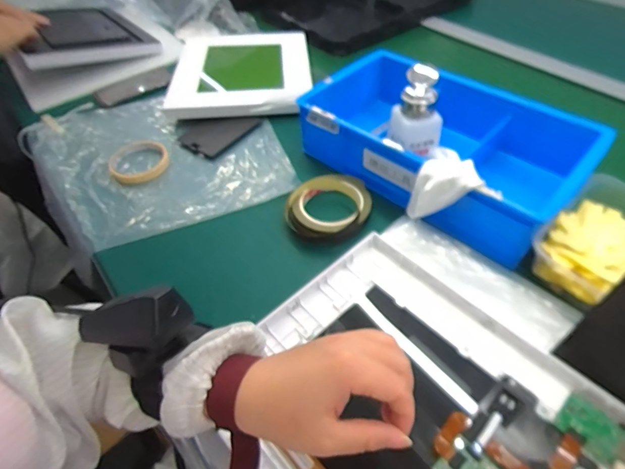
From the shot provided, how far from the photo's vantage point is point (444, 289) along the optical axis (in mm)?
407

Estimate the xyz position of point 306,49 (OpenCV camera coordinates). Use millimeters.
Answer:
(-12, -373, 792)

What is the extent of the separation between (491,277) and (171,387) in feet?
1.075

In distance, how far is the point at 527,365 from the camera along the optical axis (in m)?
0.352

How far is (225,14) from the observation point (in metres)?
0.908

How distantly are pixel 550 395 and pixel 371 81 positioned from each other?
490 millimetres

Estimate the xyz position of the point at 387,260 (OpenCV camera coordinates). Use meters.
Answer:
(0.084, 0.028, 0.437)

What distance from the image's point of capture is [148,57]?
0.828 m

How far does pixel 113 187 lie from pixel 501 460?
56.8cm

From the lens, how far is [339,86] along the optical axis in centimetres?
58.7

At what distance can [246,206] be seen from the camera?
1.734 ft

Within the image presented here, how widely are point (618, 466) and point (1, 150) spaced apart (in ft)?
4.707

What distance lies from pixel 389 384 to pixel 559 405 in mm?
200

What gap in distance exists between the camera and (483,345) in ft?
1.204

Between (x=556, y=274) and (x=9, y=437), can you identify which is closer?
(x=9, y=437)

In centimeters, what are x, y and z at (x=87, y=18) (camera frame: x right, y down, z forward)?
(-52.6, -50.5, 91.9)

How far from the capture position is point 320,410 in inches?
8.58

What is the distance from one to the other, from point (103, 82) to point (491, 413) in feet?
2.868

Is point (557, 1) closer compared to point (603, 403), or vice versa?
point (603, 403)

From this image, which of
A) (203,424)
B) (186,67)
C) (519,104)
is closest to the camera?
(203,424)

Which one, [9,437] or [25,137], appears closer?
[9,437]

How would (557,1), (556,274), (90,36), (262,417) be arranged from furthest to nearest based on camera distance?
1. (557,1)
2. (90,36)
3. (556,274)
4. (262,417)

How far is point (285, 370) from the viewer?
231mm
